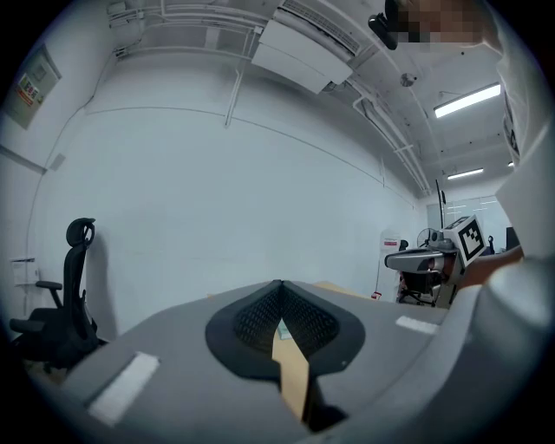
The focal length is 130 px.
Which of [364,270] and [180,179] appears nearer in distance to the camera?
[180,179]

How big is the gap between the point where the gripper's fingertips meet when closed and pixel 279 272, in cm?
93.9

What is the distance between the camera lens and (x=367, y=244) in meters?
1.532

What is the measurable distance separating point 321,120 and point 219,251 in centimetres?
182.0

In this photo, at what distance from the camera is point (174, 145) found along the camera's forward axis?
711mm

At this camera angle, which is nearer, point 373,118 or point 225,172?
point 225,172

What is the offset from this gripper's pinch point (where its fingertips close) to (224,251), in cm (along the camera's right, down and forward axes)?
(-37.7, 15.0, 71.8)

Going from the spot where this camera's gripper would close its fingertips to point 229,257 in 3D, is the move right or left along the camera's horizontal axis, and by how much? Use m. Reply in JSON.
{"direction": "left", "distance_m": 0.346}

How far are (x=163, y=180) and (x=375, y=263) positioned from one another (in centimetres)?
252.4

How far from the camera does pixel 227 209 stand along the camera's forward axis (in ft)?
2.818

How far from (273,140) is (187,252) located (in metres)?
1.107

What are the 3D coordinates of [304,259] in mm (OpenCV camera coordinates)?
(220, 335, 1089)

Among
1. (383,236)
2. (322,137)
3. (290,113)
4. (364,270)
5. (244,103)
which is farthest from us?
(383,236)

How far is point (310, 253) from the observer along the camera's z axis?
1.118 meters

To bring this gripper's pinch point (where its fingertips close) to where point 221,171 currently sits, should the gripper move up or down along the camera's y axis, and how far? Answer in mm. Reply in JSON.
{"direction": "up", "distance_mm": 407}

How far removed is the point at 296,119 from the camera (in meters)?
1.189

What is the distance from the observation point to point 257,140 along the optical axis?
98.6cm

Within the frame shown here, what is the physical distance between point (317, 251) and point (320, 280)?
292 millimetres

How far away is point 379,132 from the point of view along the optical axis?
4.766ft

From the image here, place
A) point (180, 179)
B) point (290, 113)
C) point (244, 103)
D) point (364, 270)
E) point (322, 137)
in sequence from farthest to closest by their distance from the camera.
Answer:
point (364, 270), point (322, 137), point (290, 113), point (244, 103), point (180, 179)

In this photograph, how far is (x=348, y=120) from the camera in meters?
1.664

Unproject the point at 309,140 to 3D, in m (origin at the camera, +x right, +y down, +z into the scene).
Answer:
(0.313, -0.839, 1.229)

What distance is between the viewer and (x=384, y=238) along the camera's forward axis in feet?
5.471

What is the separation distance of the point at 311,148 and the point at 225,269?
1.348m

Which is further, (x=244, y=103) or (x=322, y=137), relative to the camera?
(x=322, y=137)

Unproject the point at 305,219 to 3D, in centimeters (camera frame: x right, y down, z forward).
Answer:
(23.0, -0.9, 112.3)

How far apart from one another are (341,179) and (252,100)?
1258mm
